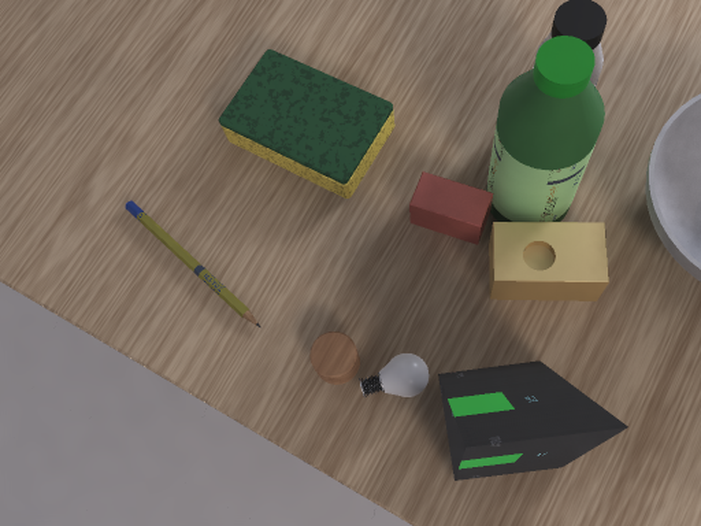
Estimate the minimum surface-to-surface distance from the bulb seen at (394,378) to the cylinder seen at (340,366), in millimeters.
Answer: 6 millimetres.
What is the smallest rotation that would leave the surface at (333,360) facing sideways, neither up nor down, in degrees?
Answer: 90°.
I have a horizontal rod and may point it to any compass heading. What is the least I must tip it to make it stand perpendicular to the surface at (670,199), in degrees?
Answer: 48°.
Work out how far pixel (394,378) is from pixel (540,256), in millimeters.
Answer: 124 millimetres.
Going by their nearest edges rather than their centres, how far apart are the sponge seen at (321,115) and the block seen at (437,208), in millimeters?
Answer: 44 millimetres.
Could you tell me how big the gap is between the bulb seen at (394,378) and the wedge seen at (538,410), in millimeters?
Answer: 7 millimetres.
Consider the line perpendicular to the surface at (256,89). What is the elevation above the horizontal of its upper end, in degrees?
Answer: 90°.
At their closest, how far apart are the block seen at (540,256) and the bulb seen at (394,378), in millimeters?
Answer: 65 millimetres.
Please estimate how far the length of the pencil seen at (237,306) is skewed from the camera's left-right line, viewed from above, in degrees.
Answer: 43°.
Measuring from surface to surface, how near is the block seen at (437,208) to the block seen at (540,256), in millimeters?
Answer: 7 millimetres.
